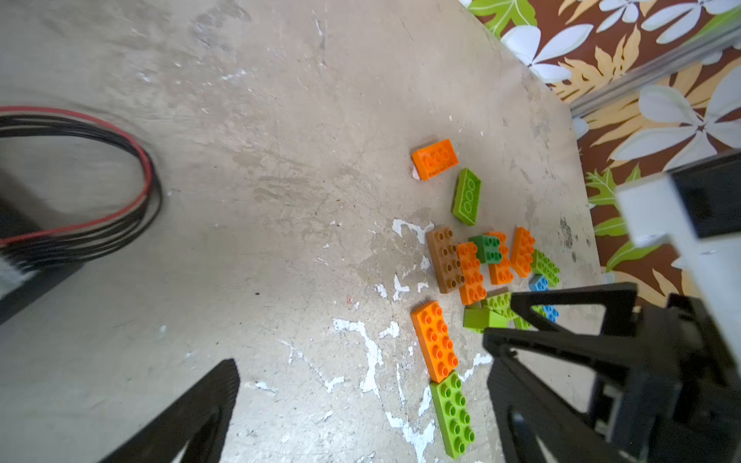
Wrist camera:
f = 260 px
Along the tool axis, the brown brick seen at (x=444, y=259) sits beyond the tool tip by 17.0 centimeters.
The lateral offset of the orange brick seen at (x=434, y=340) from the gripper fingertips is 6.3 centimeters right.
Comparing the dark green brick seen at (x=486, y=249) with the blue brick seen at (x=539, y=282), the fingertips are nearer to the dark green brick.
To line up with the brown brick seen at (x=444, y=259), the gripper must shift right.
